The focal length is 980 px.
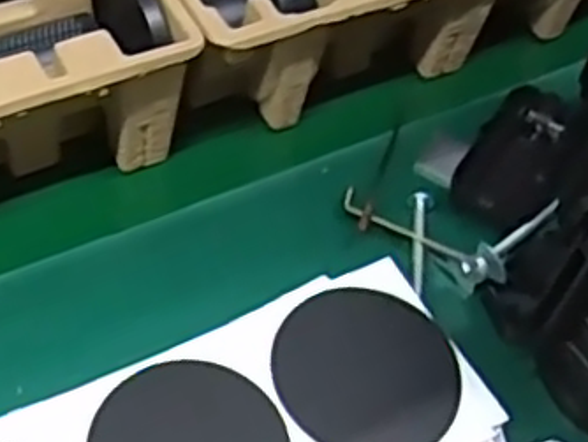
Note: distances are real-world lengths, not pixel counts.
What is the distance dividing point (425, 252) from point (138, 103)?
190 millimetres

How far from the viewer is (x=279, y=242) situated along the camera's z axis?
0.593 m

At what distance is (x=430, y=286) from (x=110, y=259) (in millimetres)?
190

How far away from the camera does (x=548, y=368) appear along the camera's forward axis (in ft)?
1.786

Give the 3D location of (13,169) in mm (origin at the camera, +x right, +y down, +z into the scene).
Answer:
(-172, -31, 592)

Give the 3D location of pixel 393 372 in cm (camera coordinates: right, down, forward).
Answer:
(5.0, 7.7, 51.1)

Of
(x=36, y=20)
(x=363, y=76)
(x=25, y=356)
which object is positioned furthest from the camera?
(x=363, y=76)

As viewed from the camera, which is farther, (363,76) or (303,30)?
(363,76)

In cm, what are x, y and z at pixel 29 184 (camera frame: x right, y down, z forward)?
(-16.4, -2.3, 59.9)

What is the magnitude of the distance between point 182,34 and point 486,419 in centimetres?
26.3

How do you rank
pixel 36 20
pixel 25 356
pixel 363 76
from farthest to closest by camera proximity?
pixel 363 76 → pixel 36 20 → pixel 25 356

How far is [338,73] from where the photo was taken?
664 mm

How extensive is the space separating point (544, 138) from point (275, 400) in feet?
0.908

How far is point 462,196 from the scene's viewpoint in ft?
1.970

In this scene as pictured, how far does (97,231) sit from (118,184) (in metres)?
0.033

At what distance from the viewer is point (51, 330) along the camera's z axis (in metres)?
0.530

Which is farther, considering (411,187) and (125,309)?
(411,187)

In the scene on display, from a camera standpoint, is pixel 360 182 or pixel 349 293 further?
pixel 360 182

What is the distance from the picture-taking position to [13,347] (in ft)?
1.702

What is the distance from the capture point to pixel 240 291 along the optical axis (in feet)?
1.883

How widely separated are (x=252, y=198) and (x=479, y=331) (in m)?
0.156

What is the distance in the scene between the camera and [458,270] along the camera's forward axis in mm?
580

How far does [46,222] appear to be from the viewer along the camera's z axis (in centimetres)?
60.5
